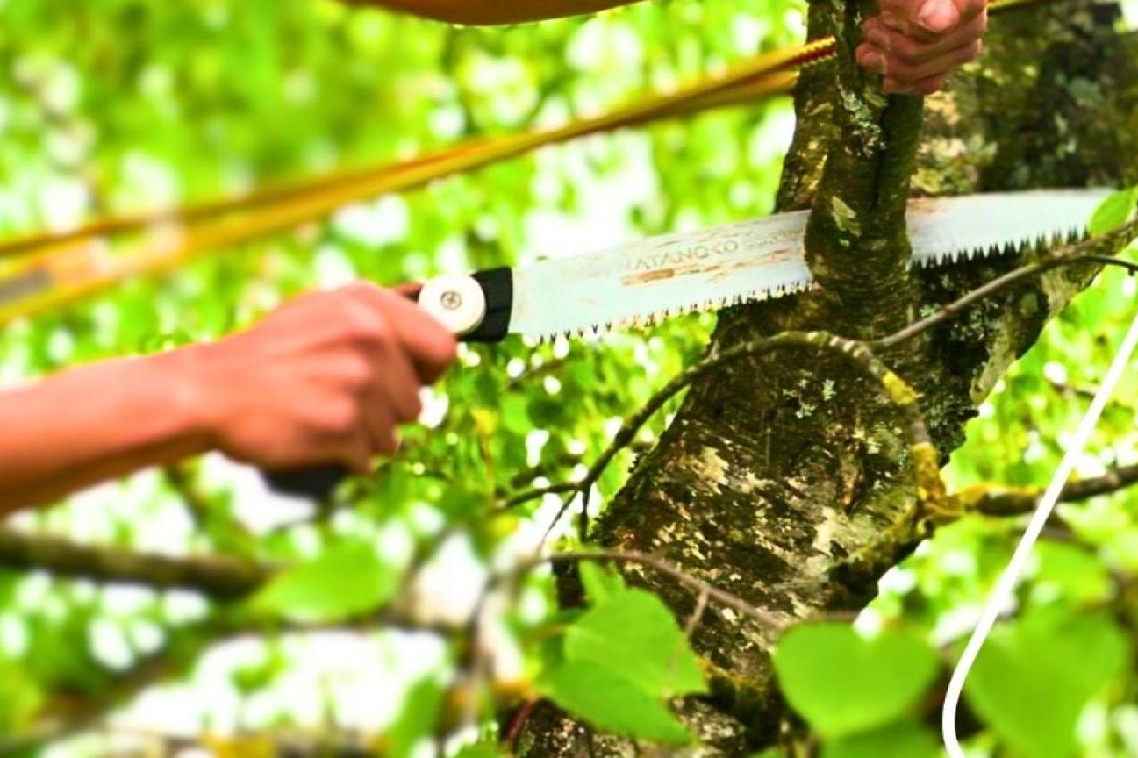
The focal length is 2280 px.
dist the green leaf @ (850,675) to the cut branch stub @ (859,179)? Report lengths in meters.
0.49
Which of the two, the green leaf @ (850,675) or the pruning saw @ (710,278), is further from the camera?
pruning saw
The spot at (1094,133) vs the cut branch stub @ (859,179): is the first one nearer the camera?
nope
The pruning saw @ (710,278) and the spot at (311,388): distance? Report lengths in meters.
0.44
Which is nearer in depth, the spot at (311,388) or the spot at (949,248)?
spot at (311,388)
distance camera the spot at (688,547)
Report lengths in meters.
1.37
